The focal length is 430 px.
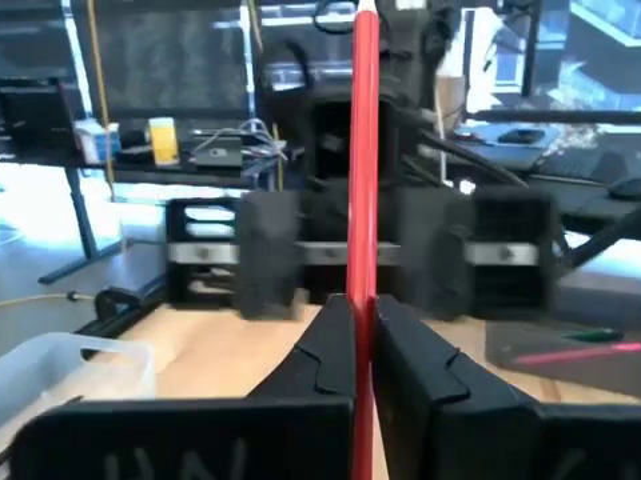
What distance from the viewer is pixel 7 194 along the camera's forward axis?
3.659 m

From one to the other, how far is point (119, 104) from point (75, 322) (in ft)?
6.512

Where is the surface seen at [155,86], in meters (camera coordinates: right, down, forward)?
(-1.267, -1.186, 3.353)

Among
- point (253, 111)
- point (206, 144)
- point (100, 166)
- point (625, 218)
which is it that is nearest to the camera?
point (625, 218)

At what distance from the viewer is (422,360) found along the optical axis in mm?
69

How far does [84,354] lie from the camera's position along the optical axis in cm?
45.1

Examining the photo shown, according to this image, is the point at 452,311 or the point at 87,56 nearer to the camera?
the point at 452,311

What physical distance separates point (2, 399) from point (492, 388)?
50.0 centimetres

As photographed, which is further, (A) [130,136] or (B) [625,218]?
(A) [130,136]

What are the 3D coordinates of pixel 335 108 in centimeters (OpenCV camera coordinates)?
(0.8, -6.6, 21.7)

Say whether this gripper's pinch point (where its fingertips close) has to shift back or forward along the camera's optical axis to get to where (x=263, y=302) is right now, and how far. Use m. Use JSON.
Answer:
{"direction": "forward", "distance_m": 0.078}

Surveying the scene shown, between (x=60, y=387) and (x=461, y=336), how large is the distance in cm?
47.1

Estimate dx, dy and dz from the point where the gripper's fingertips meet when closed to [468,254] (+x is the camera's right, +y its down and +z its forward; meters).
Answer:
(0.050, -0.014, 0.073)

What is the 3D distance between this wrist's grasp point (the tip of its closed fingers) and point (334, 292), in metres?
0.107

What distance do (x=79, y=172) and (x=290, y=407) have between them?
3.102 m

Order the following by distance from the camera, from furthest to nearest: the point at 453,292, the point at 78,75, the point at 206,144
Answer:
the point at 78,75
the point at 206,144
the point at 453,292

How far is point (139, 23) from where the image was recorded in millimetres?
3238

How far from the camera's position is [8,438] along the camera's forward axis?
1.338ft

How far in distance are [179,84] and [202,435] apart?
3635 mm

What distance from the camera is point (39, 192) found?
3584 mm

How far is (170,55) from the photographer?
3.253 metres

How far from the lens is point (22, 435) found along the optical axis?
3.6 centimetres

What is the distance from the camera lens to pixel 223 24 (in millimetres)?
3083

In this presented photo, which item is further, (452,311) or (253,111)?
(253,111)

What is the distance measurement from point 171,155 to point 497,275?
6.993 ft

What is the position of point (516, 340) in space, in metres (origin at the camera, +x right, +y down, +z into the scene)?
(0.221, 0.114, 0.480)

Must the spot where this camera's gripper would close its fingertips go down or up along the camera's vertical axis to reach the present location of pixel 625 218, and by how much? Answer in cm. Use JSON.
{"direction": "up", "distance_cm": 4.8}
